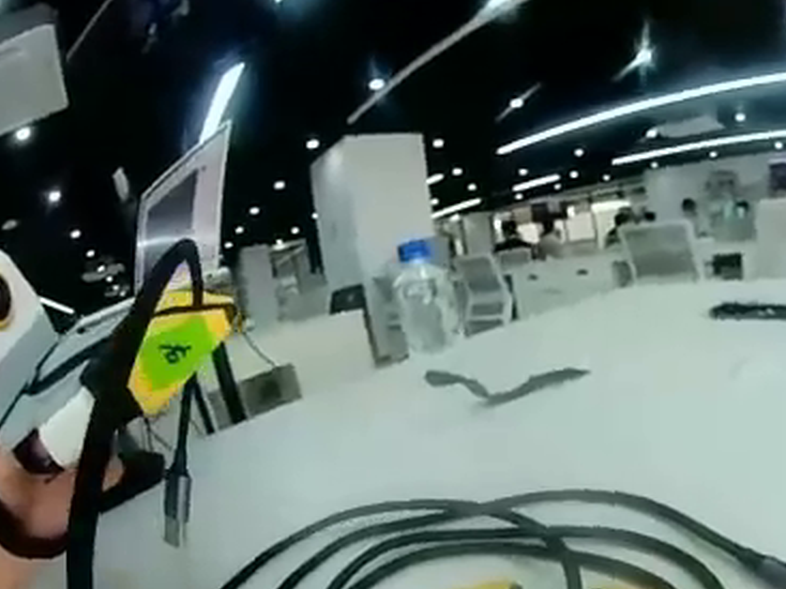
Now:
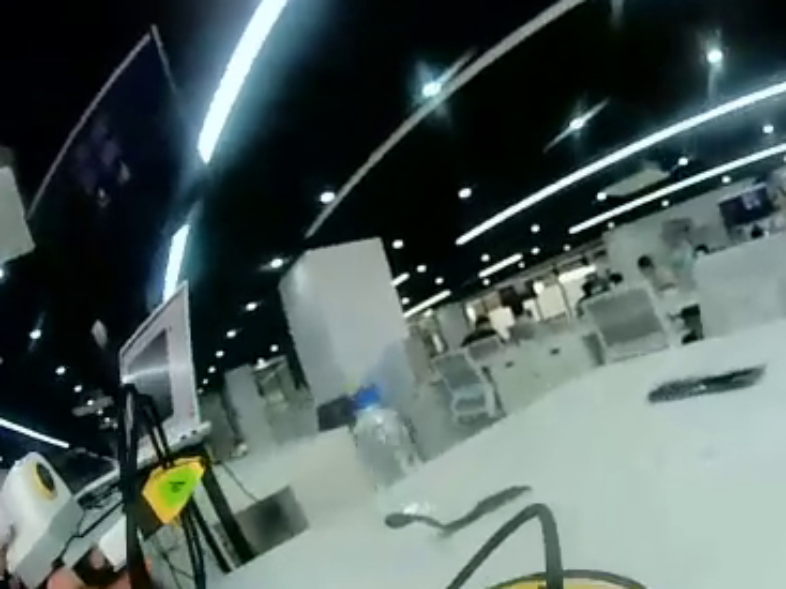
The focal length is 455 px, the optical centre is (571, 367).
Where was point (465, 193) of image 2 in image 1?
[517, 104]
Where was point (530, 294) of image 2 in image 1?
[562, 215]
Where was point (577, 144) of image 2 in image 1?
[642, 79]
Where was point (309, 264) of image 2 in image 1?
[346, 150]
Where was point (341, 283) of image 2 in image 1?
[375, 174]
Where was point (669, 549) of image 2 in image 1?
[778, 445]
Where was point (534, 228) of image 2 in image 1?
[577, 151]
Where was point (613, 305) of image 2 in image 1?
[650, 237]
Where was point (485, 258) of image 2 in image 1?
[522, 172]
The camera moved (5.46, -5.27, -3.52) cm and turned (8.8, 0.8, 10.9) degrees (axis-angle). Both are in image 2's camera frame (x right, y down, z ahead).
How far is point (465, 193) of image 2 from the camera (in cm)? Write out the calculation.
In image 1: (517, 104)
Lens distortion: too large to triangulate
Depth by eye ≈ 488.6 cm
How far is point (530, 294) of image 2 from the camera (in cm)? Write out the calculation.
In image 1: (562, 215)
Lens distortion: small
With the camera's turn undone = (562, 215) rotated by (-8.8, -0.8, -10.9) degrees = (535, 294)
Shift in x = 535 - 530 = 5 px, too small to triangulate
Depth by eye ≈ 484.8 cm
